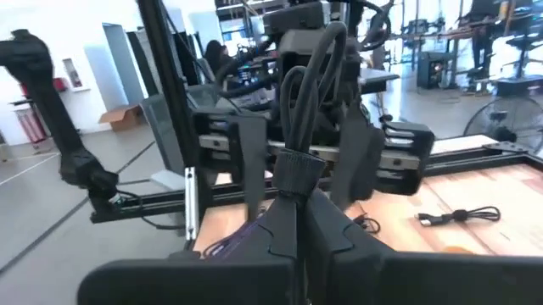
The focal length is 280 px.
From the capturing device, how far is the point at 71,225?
2.257 metres

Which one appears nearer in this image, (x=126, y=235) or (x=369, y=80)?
(x=369, y=80)

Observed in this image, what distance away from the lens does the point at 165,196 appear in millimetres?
681

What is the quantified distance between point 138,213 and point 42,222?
8.091ft

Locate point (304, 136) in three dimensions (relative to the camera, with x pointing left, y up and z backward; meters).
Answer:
(-0.013, 0.007, -0.105)

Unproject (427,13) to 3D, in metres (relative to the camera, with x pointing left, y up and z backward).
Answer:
(-2.484, 2.221, -4.258)

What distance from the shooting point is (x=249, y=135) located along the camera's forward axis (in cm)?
19.7

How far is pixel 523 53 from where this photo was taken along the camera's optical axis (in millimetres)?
3532

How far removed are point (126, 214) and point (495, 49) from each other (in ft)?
16.055

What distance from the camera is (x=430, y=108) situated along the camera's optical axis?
11.787 ft

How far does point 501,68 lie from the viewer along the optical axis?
3707 millimetres

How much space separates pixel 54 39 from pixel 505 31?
263.58 inches

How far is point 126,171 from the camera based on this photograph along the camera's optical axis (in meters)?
3.285

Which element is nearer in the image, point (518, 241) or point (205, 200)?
point (518, 241)

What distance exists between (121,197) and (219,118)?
1.847 ft

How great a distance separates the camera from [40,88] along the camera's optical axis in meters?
0.537

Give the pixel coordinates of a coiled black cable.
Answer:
[299,110]

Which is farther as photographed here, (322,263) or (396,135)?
(396,135)
